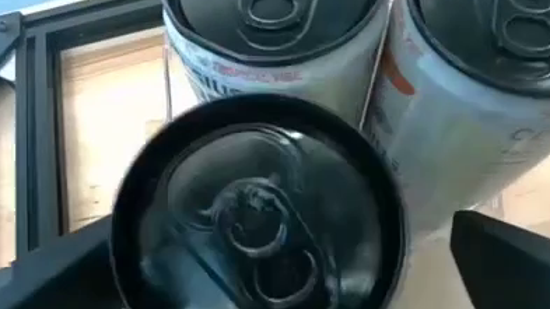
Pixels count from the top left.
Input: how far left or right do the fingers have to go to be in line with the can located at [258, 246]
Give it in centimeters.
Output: 1.0 centimeters left
